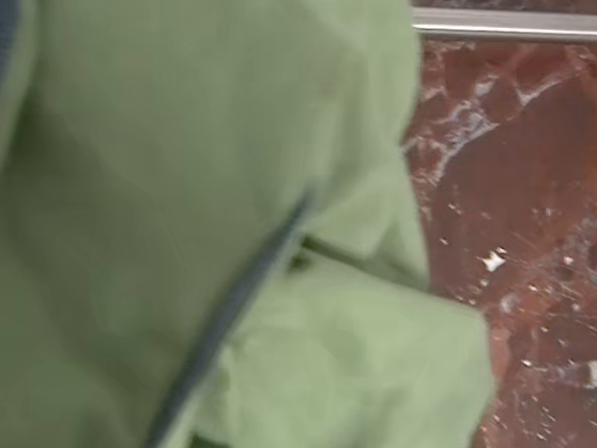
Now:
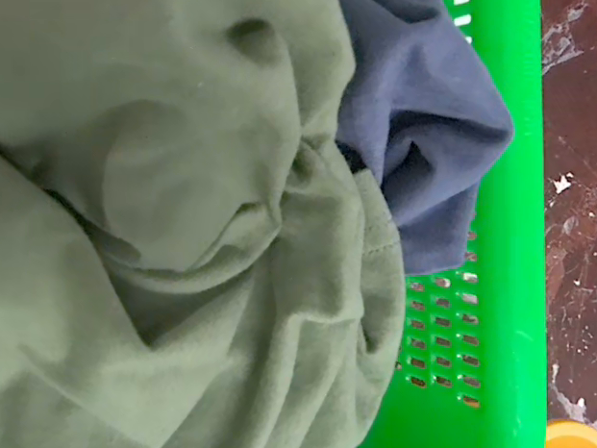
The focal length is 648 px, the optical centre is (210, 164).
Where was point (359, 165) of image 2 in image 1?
hidden
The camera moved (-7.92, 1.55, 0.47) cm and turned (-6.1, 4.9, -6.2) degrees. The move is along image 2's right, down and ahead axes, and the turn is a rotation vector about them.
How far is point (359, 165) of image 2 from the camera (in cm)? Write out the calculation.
In image 1: hidden, so can't triangulate
Estimated depth ≈ 20.1 cm
